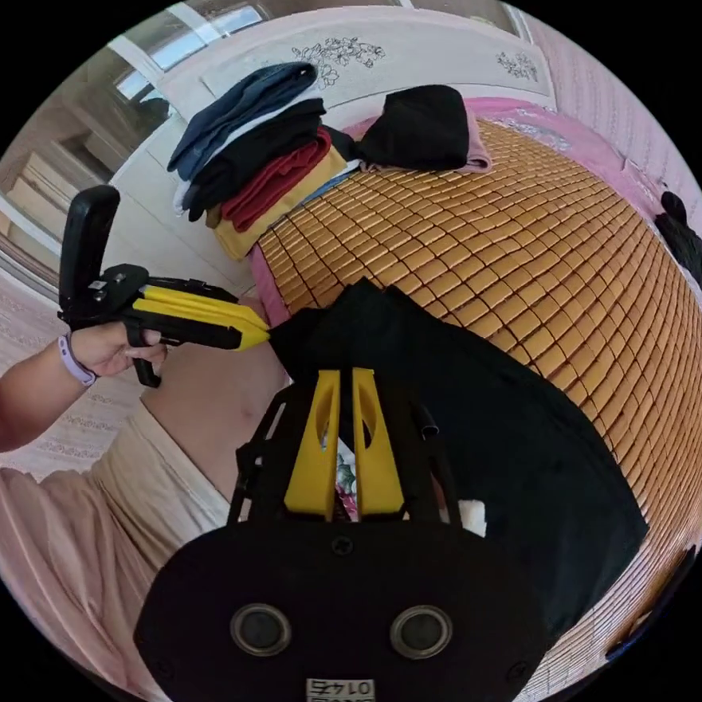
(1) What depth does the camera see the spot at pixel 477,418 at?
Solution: approximately 0.178 metres
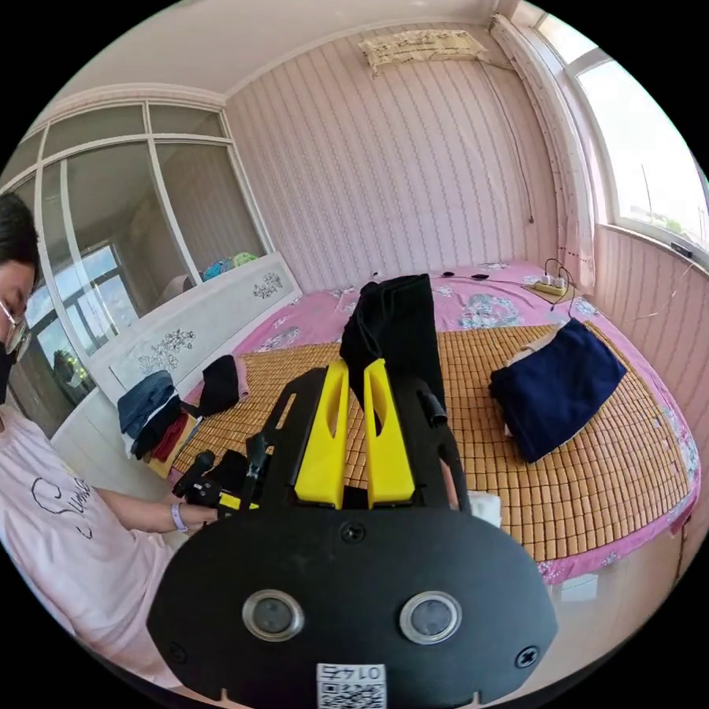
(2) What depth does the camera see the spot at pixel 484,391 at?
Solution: approximately 0.572 metres
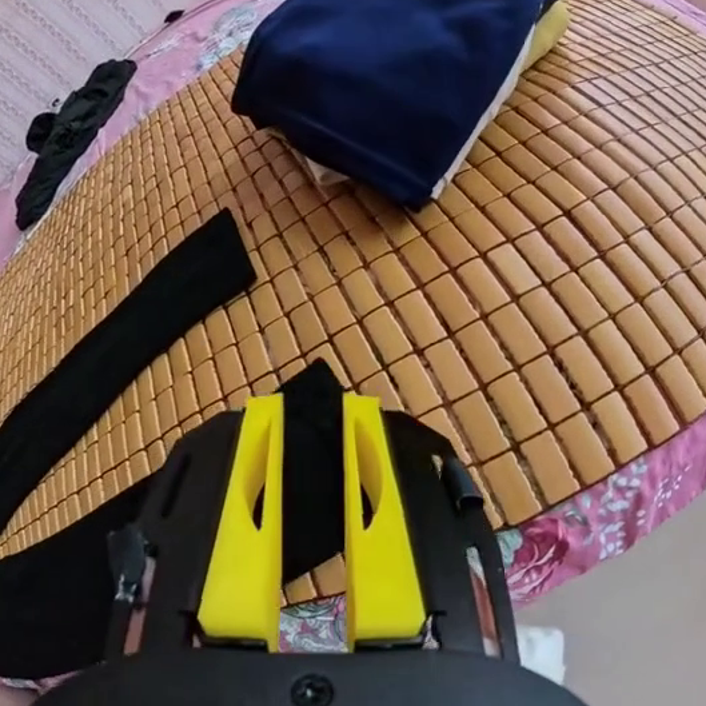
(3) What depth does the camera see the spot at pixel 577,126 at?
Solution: approximately 0.257 metres
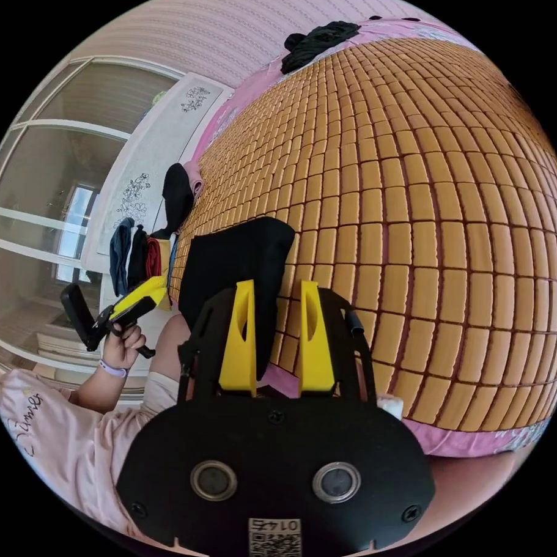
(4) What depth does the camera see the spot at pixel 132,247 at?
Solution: approximately 0.516 metres
